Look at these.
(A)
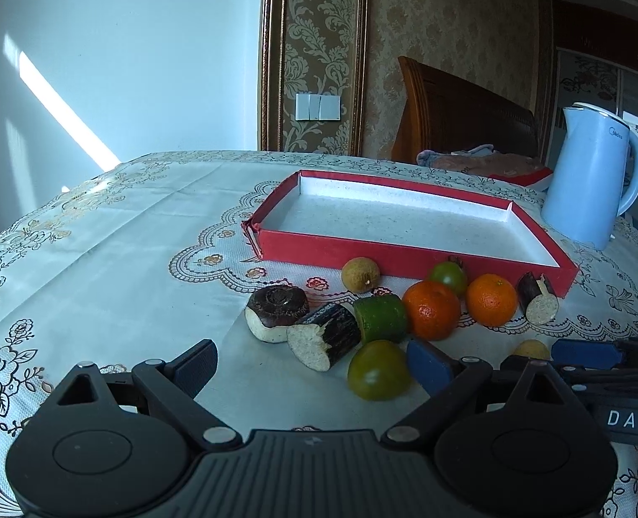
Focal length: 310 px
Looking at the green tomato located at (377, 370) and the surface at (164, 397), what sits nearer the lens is the surface at (164, 397).
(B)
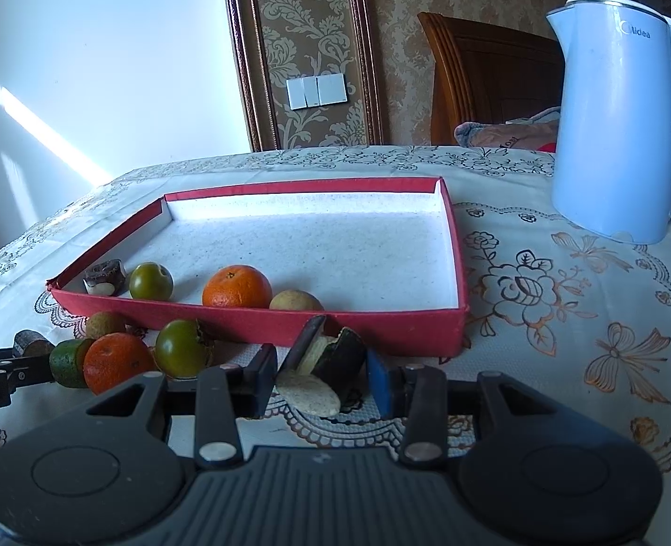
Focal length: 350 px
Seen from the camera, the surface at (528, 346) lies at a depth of 0.173 metres.
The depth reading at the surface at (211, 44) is 0.763 metres.
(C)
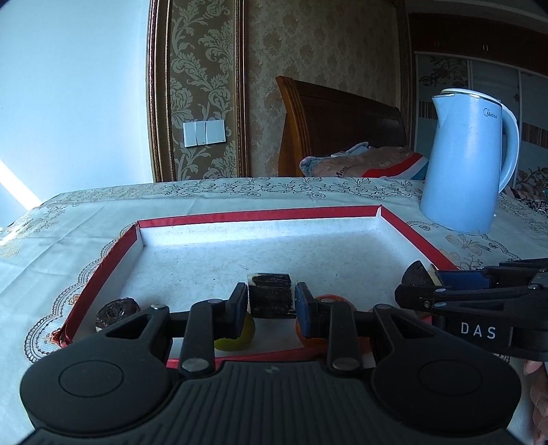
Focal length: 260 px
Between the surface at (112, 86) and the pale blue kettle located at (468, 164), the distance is 0.957 metres.
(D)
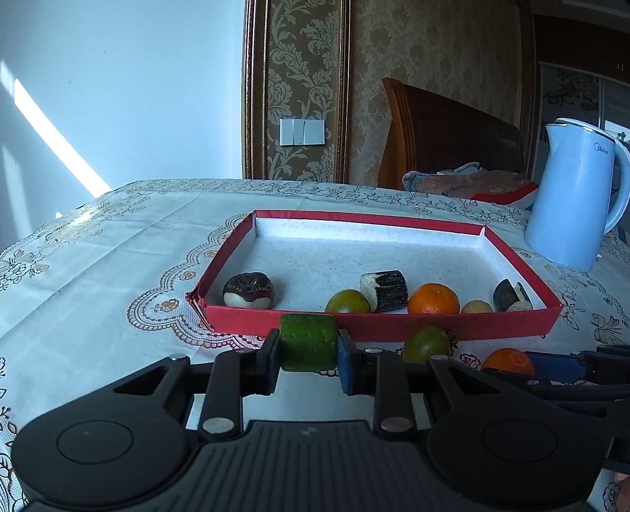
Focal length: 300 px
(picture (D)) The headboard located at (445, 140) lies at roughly 1.334 metres from the camera.
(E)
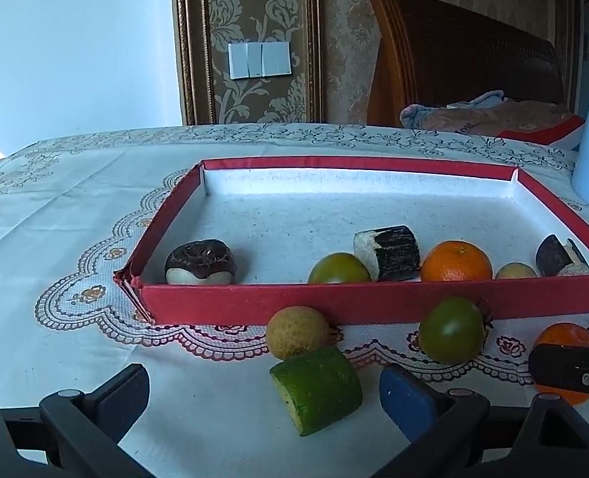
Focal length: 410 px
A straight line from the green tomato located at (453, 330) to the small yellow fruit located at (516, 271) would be 0.073 metres long.
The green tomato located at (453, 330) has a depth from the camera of 0.183 metres.
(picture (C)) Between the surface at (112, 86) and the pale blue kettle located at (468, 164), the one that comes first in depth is the pale blue kettle located at (468, 164).
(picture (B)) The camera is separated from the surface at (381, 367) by 0.113 metres.
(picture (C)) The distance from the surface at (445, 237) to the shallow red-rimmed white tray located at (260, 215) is 0.269 metres.
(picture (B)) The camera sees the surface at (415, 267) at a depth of 0.251 metres.
